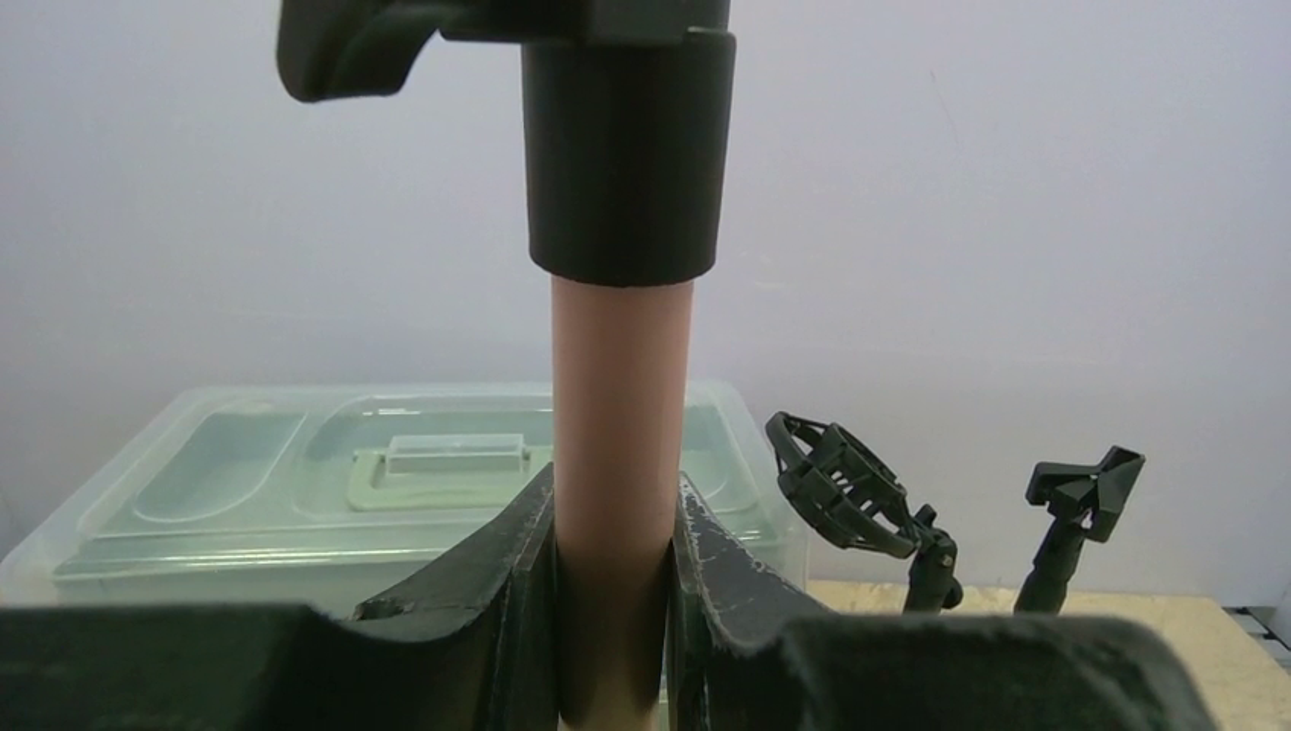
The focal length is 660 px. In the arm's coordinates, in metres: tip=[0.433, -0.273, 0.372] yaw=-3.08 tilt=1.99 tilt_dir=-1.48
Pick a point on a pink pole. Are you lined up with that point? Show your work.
Pink pole: at (621, 383)
Going straight down, the gripper lands: below the image
Offset right in the image ≈ -0.001 m
Offset up in the image ≈ -0.044 m (measured in the arm's xy plane; from this camera angle, the point appears above the landing spot)
Image right, in the arm's axes = (cos(yaw), sin(yaw)) = (cos(-3.08), sin(-3.08)) = (-0.998, -0.062)
Image up, in the arm's axes = (-sin(yaw), cos(yaw)) = (0.062, -0.998)
Move = offset right · image right + offset up · image up = -0.001 · (-0.998, -0.062) + (-0.044) · (0.062, -0.998) = (-0.002, 0.044) m
New position = tip + move = (0.433, -0.273) + (-0.002, 0.044) = (0.431, -0.229) m
Length of the move = √((-0.002)² + 0.044²) = 0.044 m
Lined up (within 0.02 m)? 0.044 ≥ 0.02, so no
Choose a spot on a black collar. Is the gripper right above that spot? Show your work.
Black collar: at (624, 153)
Going straight down, the gripper lands: below the image
Offset right in the image ≈ -0.003 m
Offset up in the image ≈ -0.046 m (measured in the arm's xy plane; from this camera angle, the point appears above the landing spot)
Image right, in the arm's axes = (cos(yaw), sin(yaw)) = (cos(-3.08), sin(-3.08)) = (-0.998, -0.062)
Image up, in the arm's axes = (-sin(yaw), cos(yaw)) = (0.062, -0.998)
Move = offset right · image right + offset up · image up = -0.003 · (-0.998, -0.062) + (-0.046) · (0.062, -0.998) = (0.000, 0.046) m
New position = tip + move = (0.433, -0.273) + (0.000, 0.046) = (0.433, -0.227) m
Length of the move = √(0.000² + 0.046²) = 0.046 m
Lined up (within 0.02 m)? 0.046 ≥ 0.02, so no
